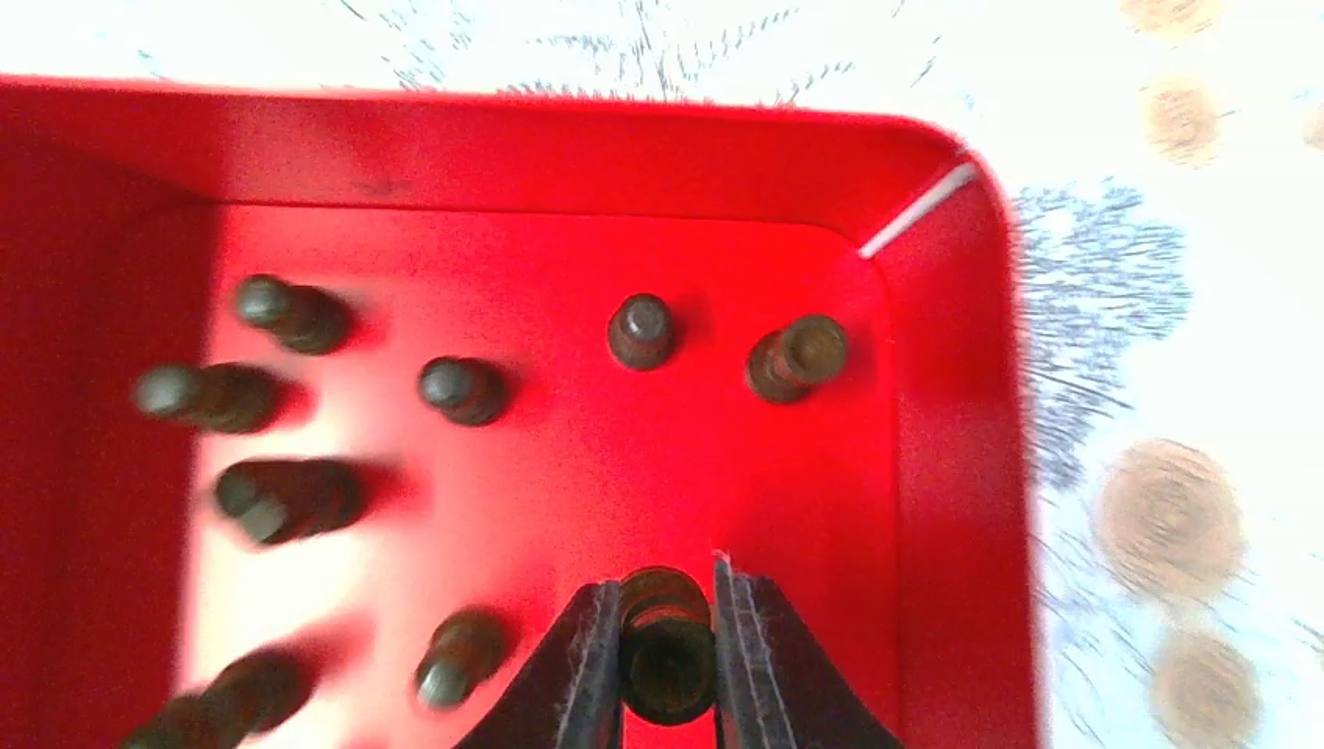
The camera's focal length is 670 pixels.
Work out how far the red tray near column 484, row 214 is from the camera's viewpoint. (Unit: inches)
6 in
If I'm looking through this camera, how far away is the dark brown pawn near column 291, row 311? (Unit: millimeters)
132 mm
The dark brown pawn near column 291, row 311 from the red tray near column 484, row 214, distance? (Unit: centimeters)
5 cm
